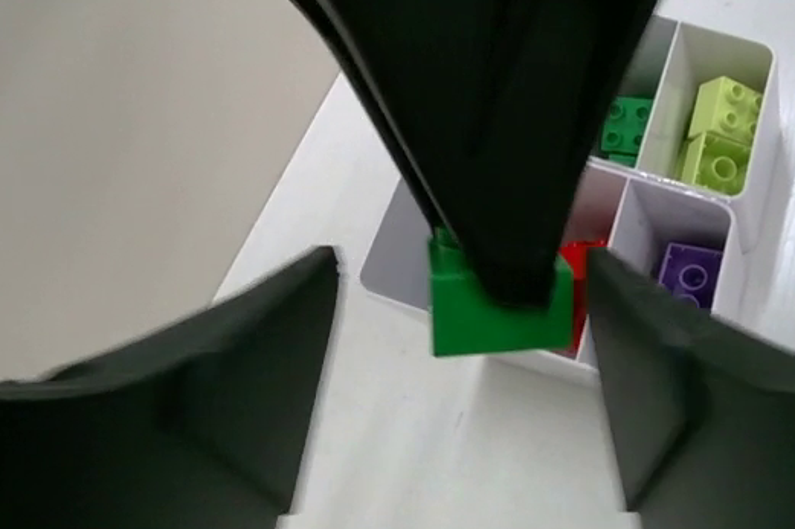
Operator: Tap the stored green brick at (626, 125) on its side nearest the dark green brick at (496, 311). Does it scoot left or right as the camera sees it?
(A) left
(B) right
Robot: B
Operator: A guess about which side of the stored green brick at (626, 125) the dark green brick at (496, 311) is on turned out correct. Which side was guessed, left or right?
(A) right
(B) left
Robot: B
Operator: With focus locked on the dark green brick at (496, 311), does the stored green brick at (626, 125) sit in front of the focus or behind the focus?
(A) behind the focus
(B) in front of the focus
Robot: A
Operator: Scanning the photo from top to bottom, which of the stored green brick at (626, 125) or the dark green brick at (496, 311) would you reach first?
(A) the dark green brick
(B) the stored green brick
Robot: B
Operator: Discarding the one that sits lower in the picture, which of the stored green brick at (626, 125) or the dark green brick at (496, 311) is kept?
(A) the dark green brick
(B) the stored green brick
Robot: B
